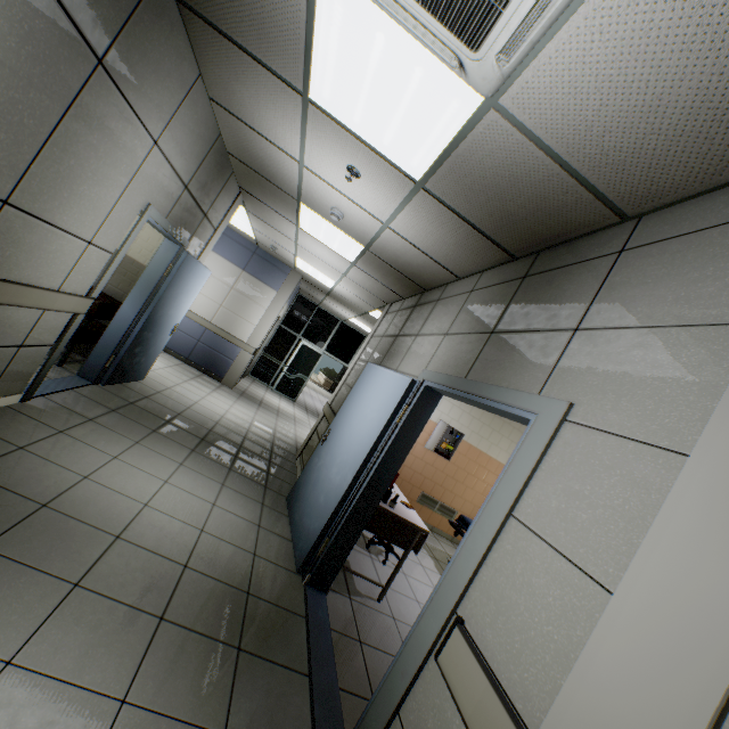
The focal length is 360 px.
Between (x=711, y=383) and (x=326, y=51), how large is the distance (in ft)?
8.06

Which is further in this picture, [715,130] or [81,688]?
[81,688]

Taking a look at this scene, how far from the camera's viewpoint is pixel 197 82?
3113 mm

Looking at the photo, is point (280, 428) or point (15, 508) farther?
point (280, 428)

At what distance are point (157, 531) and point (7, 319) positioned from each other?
190 cm

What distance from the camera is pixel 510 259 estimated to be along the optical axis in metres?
3.01

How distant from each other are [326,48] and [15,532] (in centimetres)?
330

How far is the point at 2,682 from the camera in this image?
1.47 m

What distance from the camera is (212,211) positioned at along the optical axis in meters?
4.99

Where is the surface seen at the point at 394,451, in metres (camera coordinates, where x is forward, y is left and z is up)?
(3.25, -0.27, -0.78)

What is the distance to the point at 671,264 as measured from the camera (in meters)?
1.59

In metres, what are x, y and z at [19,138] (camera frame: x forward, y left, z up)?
(1.98, 1.88, 1.23)

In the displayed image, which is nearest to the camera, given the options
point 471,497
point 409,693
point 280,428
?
point 409,693

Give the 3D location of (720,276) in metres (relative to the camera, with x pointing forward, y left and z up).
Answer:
(1.37, -1.33, 0.33)

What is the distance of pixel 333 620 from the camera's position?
2.98 m

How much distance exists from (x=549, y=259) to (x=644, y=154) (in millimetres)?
955

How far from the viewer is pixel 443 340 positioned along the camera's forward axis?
347cm

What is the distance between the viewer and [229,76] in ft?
9.37

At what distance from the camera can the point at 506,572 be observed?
1.48 m

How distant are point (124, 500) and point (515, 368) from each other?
3095 millimetres

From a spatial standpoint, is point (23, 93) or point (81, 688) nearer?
point (81, 688)

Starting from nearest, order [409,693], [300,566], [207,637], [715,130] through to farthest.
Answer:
1. [715,130]
2. [409,693]
3. [207,637]
4. [300,566]

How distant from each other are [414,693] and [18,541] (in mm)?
2272
